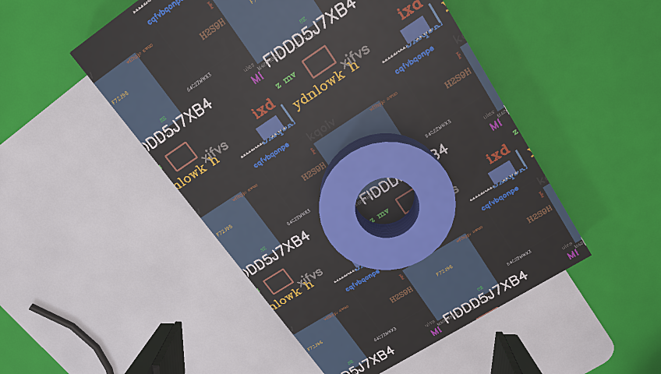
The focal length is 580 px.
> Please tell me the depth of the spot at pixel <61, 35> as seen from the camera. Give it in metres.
Estimated at 0.295 metres.
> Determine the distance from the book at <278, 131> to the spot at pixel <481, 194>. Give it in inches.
Somewhere around 4.4 inches.
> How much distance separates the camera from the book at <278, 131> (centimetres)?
That's 29.4 centimetres.
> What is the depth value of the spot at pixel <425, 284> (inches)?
That's 12.6 inches.
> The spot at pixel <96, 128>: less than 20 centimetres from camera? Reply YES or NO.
NO
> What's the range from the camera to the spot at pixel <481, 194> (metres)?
Depth: 0.303 metres.
